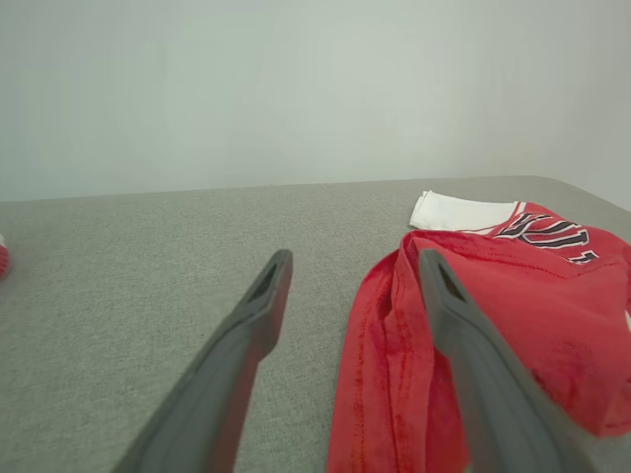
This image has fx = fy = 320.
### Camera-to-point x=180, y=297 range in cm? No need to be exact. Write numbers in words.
Twenty-two centimetres.

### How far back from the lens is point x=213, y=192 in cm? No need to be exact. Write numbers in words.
Thirty-nine centimetres.

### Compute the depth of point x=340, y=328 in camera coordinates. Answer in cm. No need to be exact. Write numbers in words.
Twenty-one centimetres.

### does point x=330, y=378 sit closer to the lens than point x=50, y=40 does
Yes.

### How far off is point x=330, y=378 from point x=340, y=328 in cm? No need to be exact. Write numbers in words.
Four centimetres.

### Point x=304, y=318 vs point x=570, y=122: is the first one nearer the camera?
Yes.

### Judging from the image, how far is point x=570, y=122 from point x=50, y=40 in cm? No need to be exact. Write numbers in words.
One hundred one centimetres.

